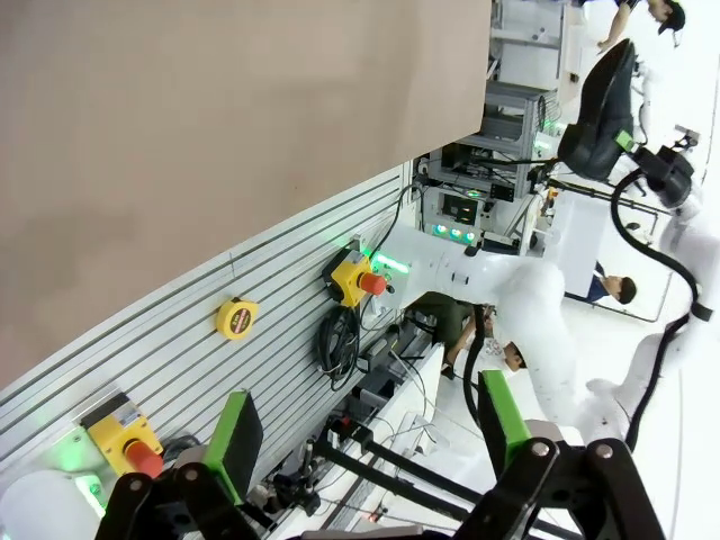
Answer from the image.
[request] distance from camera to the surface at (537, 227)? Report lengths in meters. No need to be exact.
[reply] 2.5 meters
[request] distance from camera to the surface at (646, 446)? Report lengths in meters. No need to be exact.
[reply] 2.0 meters
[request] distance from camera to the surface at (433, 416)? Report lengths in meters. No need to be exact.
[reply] 1.3 meters
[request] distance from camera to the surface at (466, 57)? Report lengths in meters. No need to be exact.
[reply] 0.7 meters
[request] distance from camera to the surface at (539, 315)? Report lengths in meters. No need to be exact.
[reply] 0.7 meters
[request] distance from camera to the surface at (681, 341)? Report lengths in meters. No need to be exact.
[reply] 0.6 meters
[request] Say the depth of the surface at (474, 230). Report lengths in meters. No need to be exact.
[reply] 2.7 meters
